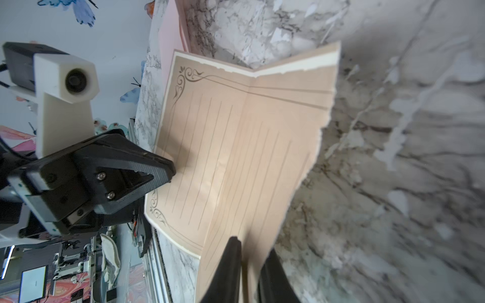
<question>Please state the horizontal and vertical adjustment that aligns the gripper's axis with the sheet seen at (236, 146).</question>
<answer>Left 0.7 cm, then up 3.0 cm</answer>
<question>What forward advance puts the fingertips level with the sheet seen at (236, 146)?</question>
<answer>5.9 cm</answer>
